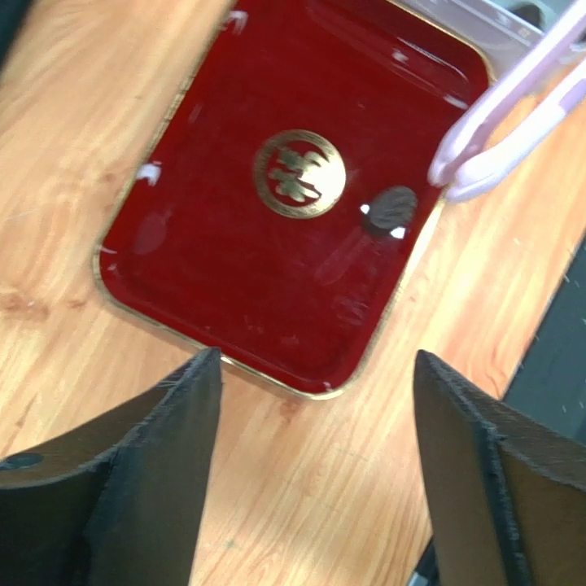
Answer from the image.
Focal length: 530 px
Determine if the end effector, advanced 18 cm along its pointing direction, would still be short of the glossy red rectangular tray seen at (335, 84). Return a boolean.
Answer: True
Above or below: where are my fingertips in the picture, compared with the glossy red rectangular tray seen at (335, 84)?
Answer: Below
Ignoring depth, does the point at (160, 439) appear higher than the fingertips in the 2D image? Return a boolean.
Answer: False
